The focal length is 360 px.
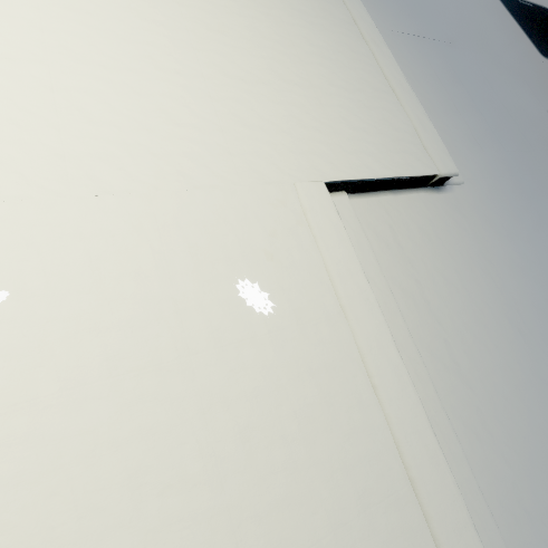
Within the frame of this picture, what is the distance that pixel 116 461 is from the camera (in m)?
1.96

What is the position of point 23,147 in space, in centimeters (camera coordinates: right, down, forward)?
(-170, -86, 243)

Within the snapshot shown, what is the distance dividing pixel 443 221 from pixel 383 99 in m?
1.65

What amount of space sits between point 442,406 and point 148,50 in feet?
13.4

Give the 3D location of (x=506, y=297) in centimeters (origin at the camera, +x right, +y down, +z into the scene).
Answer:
(267, 26, 407)

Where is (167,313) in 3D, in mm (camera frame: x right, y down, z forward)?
(-691, 251, 2360)

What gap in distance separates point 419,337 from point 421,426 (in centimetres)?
94

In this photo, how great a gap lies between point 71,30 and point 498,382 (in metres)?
5.03

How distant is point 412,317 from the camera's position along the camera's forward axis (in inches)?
136

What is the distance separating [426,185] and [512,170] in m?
2.11

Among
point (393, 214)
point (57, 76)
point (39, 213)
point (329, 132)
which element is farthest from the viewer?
point (393, 214)

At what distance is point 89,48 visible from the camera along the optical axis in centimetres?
296

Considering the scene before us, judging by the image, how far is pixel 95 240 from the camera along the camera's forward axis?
2370 mm

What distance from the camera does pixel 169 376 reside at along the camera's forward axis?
7.30 feet

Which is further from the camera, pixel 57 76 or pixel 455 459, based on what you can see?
pixel 455 459

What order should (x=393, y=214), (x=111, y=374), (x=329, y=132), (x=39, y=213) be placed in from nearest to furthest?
(x=111, y=374)
(x=39, y=213)
(x=329, y=132)
(x=393, y=214)

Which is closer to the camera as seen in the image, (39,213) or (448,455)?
(39,213)

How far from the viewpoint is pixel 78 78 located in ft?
9.17

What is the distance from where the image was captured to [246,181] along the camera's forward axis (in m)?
3.02

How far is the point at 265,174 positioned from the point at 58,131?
1584 millimetres

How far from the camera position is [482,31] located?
7.17m

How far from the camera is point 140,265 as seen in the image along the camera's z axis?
7.93 feet

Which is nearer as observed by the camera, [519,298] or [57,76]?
[57,76]
